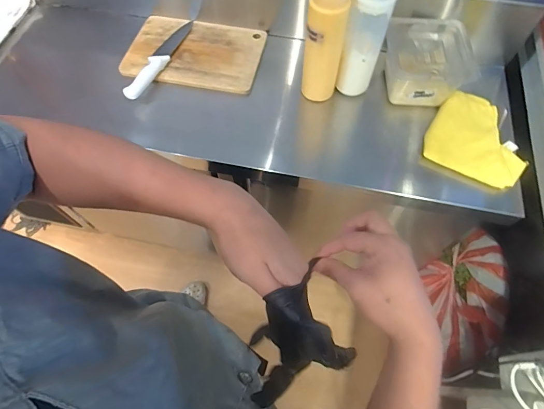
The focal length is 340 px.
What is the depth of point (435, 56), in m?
0.654
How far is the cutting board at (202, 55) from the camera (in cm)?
77.3
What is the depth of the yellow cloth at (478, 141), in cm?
66.0
